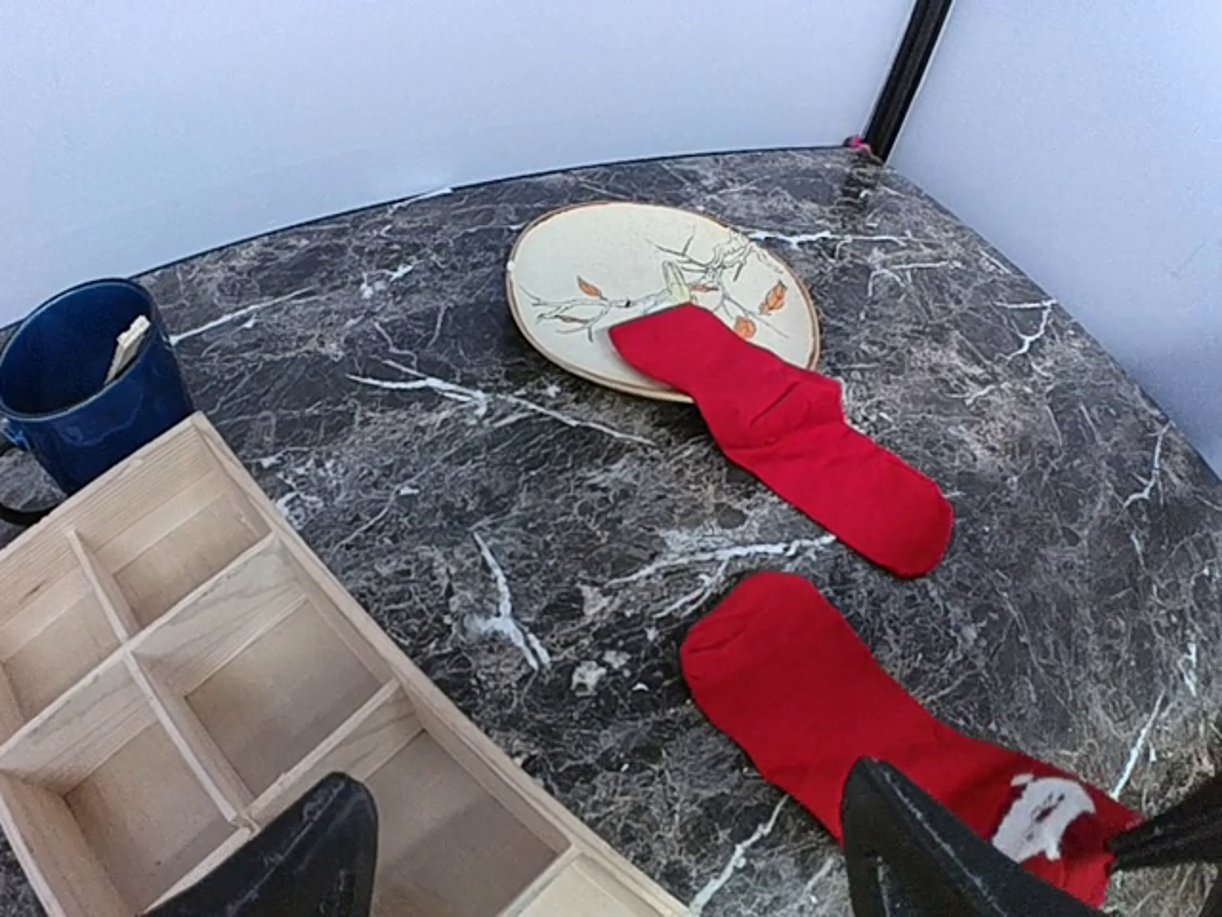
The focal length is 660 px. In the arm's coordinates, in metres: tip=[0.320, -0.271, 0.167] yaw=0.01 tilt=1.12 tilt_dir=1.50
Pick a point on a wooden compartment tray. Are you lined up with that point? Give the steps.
Wooden compartment tray: pixel (193, 669)
Going straight down, the gripper lands at: (548, 859)
Gap right in the image ≈ -0.141 m
Gap up in the image ≈ 0.059 m
Image right, in the arm's axes = (cos(yaw), sin(yaw)) = (cos(0.01), sin(0.01)) = (1.000, 0.010)
Image up, in the arm's axes = (-sin(yaw), cos(yaw)) = (-0.010, 1.000)
Move = gap right × image right + gap up × image up = -0.141 × (1.000, 0.010) + 0.059 × (-0.010, 1.000) = (-0.142, 0.058) m
Target = tip + move = (0.320, -0.271) + (-0.142, 0.058) = (0.178, -0.213) m
Distance to move = √((-0.142)² + 0.058²) = 0.153 m
Lined up (within 0.02 m)? 0.153 ≥ 0.02, so no
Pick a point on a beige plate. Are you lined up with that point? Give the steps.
Beige plate: pixel (592, 266)
Going straight down, the gripper lands at: (548, 859)
Gap right in the image ≈ 0.019 m
Gap up in the image ≈ 0.346 m
Image right, in the arm's axes = (cos(yaw), sin(yaw)) = (cos(0.01), sin(0.01)) = (1.000, 0.010)
Image up, in the arm's axes = (-sin(yaw), cos(yaw)) = (-0.010, 1.000)
Move = gap right × image right + gap up × image up = 0.019 × (1.000, 0.010) + 0.346 × (-0.010, 1.000) = (0.016, 0.346) m
Target = tip + move = (0.320, -0.271) + (0.016, 0.346) = (0.336, 0.075) m
Distance to move = √(0.016² + 0.346²) = 0.346 m
Lined up (within 0.02 m)? 0.346 ≥ 0.02, so no
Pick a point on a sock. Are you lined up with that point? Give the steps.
Sock: pixel (774, 415)
Going straight down, the gripper lands at: (548, 859)
Gap right in the image ≈ 0.113 m
Gap up in the image ≈ 0.214 m
Image right, in the arm's axes = (cos(yaw), sin(yaw)) = (cos(0.01), sin(0.01)) = (1.000, 0.010)
Image up, in the arm's axes = (-sin(yaw), cos(yaw)) = (-0.010, 1.000)
Move = gap right × image right + gap up × image up = 0.113 × (1.000, 0.010) + 0.214 × (-0.010, 1.000) = (0.111, 0.215) m
Target = tip + move = (0.320, -0.271) + (0.111, 0.215) = (0.431, -0.056) m
Distance to move = √(0.111² + 0.215²) = 0.242 m
Lined up (within 0.02 m)? 0.242 ≥ 0.02, so no
